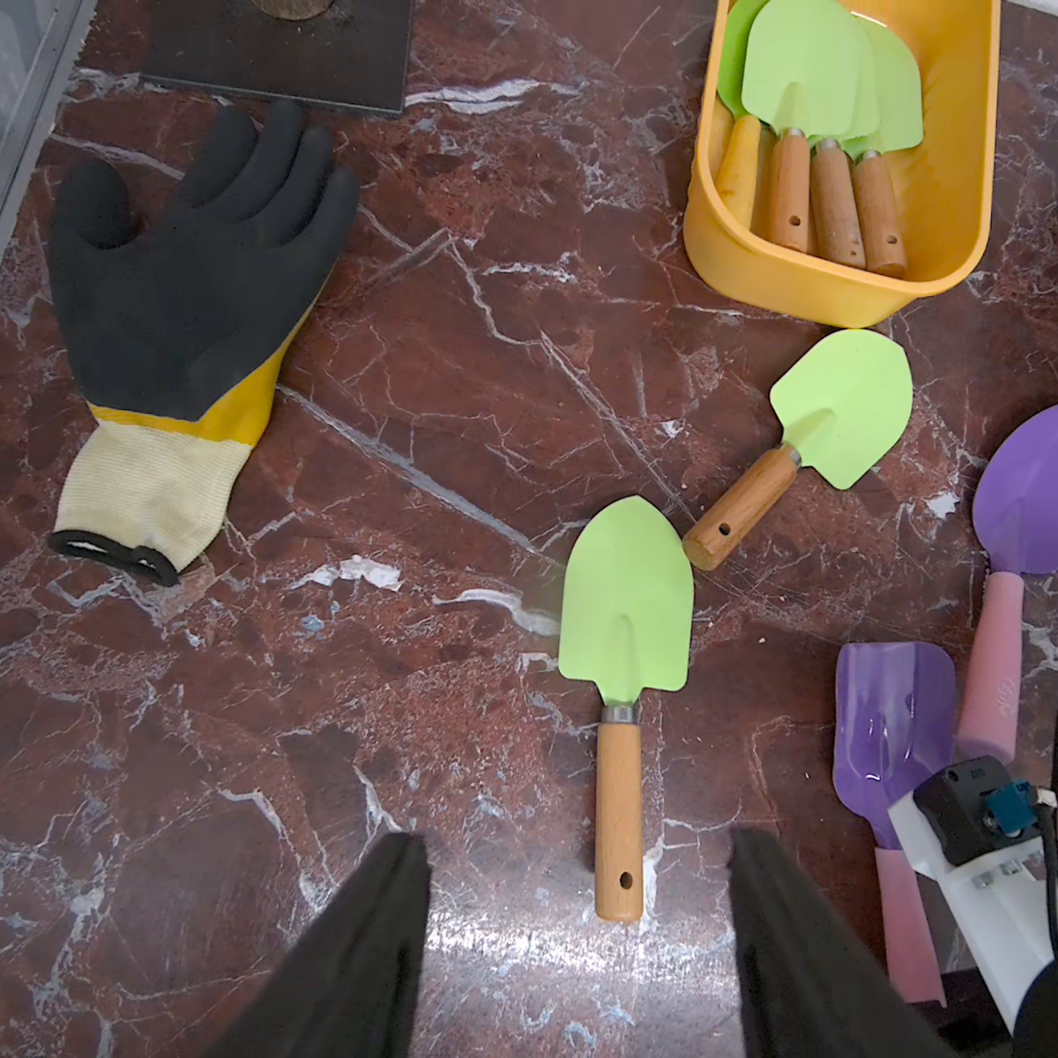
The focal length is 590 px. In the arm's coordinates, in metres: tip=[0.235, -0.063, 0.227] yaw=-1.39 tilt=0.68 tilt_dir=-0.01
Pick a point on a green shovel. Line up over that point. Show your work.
Green shovel: pixel (625, 623)
Where the gripper would land: (513, 719)
Error right in the picture ~ 0.059 m
Error up in the picture ~ 0.046 m
Picture right, in the arm's axes = (cos(yaw), sin(yaw)) = (cos(-1.39), sin(-1.39)) = (0.180, -0.984)
Picture up, in the arm's axes = (-sin(yaw), cos(yaw)) = (0.984, 0.180)
Move = error right * picture right + error up * picture up = 0.059 * (0.180, -0.984) + 0.046 * (0.984, 0.180) = (0.056, -0.050) m
New position = tip + move = (0.235, -0.063) + (0.056, -0.050) = (0.291, -0.113) m
Distance to move = sqrt(0.056**2 + (-0.050)**2) = 0.075 m
Lined up already (within 0.02 m)? 0.075 >= 0.02, so no
